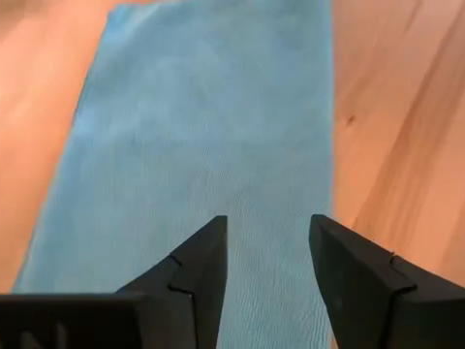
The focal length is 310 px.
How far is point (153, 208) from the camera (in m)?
0.208
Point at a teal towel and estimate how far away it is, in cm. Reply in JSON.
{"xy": [198, 144], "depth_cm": 22.1}
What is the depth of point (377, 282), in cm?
6.2
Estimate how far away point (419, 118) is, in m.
0.198
